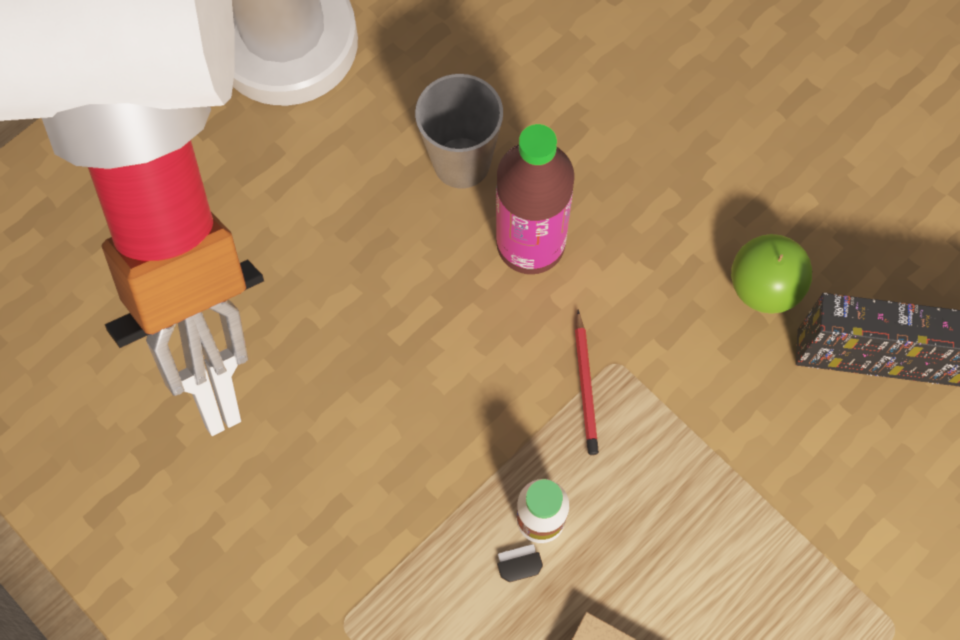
Q1. Given 61 centimetres, is the plug at [519, 563] nearer the camera than that?
1) No 2) Yes
A1. 1)

Q2. what is distance of the pencil at [586, 387] to the camera
1) 59.5 centimetres 2) 116.4 centimetres
A2. 2)

Q3. Guess how far the bottle at [542, 510] is from the lens.
1) 162.6 centimetres 2) 104.5 centimetres
A3. 2)

Q4. Please report the distance between the lens and pixel [145, 101].
1) 61.8 centimetres 2) 39.0 centimetres
A4. 1)

Q5. Depth reading at pixel [455, 174]?
1) 246.4 centimetres 2) 120.3 centimetres 3) 504.9 centimetres 4) 58.7 centimetres
A5. 2)

Q6. Figure out the depth difference between pixel [215, 130] and the closer pixel [556, 510]
1) 7.5 centimetres 2) 22.0 centimetres 3) 10.7 centimetres 4) 15.4 centimetres
A6. 2)

Q7. whats closer to the camera pixel [748, 438] or pixel [210, 363]
1) pixel [748, 438] 2) pixel [210, 363]
A7. 2)

Q8. Estimate the distance between the camera and pixel [238, 57].
1) 61.1 centimetres 2) 525.5 centimetres 3) 125.2 centimetres 4) 256.5 centimetres
A8. 3)

